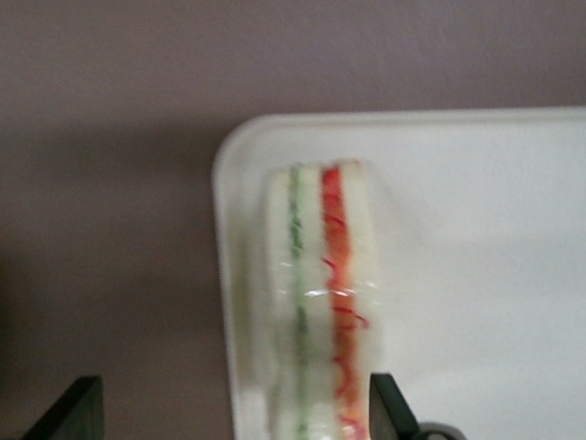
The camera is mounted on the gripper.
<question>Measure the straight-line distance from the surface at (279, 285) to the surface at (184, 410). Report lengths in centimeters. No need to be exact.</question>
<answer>14 cm</answer>
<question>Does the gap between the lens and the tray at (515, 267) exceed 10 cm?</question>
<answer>Yes</answer>
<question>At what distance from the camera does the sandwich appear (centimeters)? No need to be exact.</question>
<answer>21 cm</answer>
